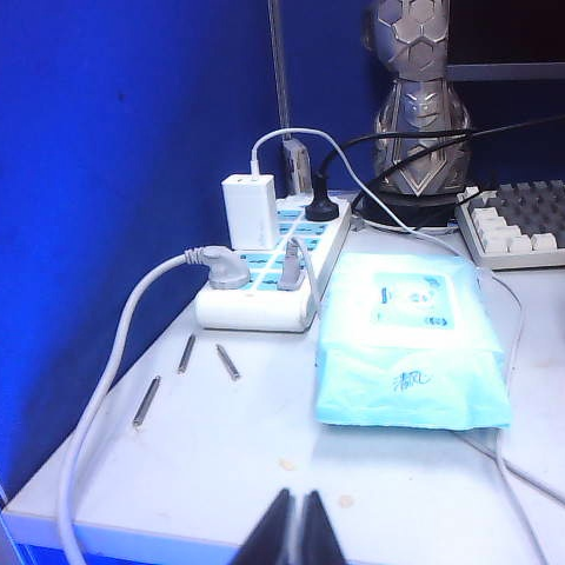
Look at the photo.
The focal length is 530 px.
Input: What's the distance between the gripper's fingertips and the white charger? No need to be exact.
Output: 17 inches
